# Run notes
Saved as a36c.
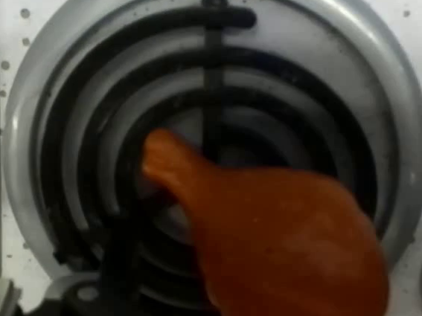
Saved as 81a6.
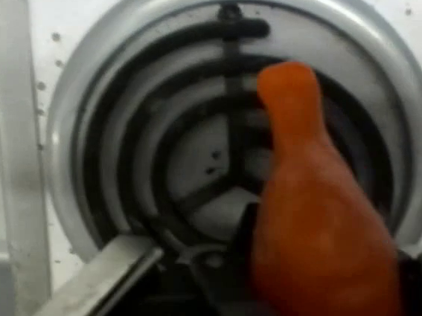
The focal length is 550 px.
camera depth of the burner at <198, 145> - 178mm.
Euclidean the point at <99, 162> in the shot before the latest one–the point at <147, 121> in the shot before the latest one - 21mm.
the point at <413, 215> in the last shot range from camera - 168mm.
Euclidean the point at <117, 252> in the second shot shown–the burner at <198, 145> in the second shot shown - 56mm.
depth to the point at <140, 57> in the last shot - 167mm.
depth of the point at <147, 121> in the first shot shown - 159mm.
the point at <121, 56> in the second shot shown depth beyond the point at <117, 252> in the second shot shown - 37mm.
